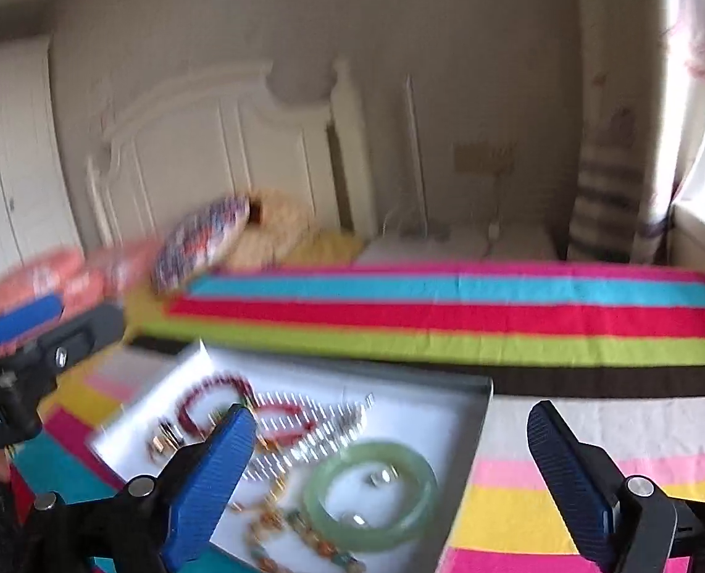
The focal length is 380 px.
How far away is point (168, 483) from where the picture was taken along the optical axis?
72 millimetres

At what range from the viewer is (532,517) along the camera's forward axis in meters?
0.173

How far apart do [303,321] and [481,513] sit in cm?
30.5

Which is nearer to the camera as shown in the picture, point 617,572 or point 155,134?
point 617,572

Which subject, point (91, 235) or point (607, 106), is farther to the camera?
point (91, 235)

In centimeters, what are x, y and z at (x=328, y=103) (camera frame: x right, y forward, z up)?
(-8.4, 108.3, 56.5)

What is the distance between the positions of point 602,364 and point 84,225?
8.212 feet

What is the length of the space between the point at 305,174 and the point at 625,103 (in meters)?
0.961

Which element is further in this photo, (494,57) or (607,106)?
(494,57)

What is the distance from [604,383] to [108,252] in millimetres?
1907

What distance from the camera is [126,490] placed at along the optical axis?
67mm

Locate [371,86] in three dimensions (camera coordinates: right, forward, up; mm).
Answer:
(46, 1048, 611)

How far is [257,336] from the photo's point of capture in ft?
1.419

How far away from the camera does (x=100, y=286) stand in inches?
48.19

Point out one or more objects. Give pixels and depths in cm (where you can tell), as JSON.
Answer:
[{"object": "amber bead bracelet", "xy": [316, 556]}, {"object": "silver chain", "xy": [316, 426]}, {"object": "white headboard", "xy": [217, 154], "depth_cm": 130.8}, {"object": "red bead bracelet", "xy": [205, 395]}, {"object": "shallow white tray", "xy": [452, 457], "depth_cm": 22.7}, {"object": "green jade bangle", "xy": [371, 494]}]

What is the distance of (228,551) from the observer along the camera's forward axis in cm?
18.6

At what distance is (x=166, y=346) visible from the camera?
0.456 m

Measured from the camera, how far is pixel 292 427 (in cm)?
28.1
